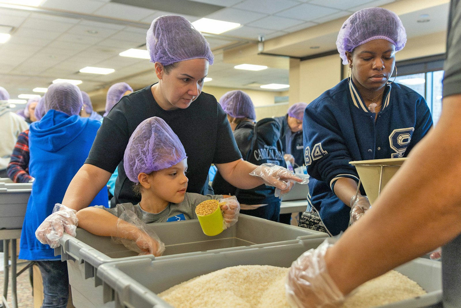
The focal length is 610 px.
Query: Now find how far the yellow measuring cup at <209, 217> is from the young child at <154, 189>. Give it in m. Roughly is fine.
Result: 0.2 metres
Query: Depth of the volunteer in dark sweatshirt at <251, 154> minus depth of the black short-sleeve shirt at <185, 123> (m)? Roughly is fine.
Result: 0.9 metres
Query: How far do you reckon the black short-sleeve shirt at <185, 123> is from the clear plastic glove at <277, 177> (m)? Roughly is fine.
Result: 0.3 metres
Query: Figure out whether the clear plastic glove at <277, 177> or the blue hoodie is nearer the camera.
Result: the clear plastic glove
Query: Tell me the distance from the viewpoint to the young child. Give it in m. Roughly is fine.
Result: 1.8 metres
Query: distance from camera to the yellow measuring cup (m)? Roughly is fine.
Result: 1.7 metres
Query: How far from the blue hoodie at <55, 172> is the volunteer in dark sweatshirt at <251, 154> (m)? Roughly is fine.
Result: 0.9 metres
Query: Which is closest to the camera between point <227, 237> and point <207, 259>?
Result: point <207, 259>
